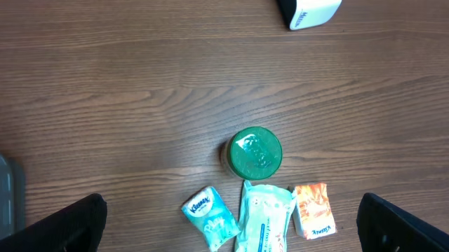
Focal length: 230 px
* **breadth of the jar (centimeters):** 7
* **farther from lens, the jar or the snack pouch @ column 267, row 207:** snack pouch
